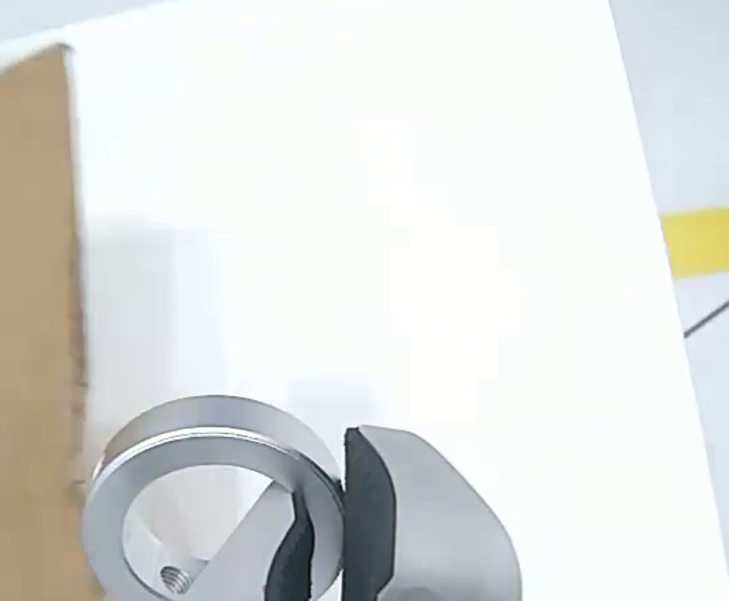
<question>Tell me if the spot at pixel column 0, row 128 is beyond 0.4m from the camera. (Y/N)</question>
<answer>N</answer>
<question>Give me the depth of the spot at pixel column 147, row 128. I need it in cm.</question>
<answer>40.8cm</answer>
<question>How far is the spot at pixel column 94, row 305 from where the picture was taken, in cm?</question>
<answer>37.8cm</answer>
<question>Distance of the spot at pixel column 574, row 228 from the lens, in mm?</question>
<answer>373mm</answer>
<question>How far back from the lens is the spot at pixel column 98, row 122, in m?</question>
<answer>0.411m</answer>
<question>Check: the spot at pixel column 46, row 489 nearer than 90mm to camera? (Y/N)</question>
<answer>N</answer>
